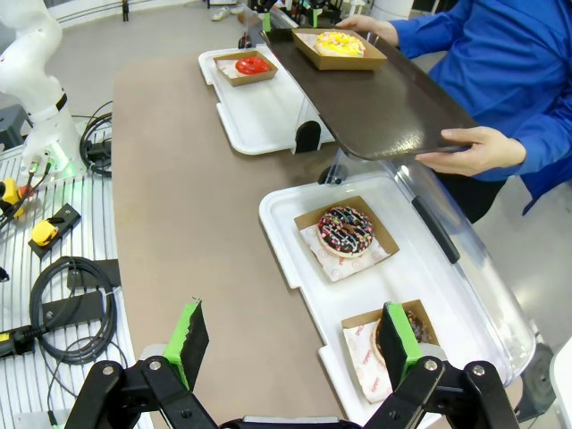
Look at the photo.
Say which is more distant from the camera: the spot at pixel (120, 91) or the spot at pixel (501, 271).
spot at pixel (501, 271)
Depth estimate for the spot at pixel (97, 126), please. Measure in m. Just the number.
0.81
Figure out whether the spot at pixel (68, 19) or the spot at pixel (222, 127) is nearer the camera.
spot at pixel (222, 127)
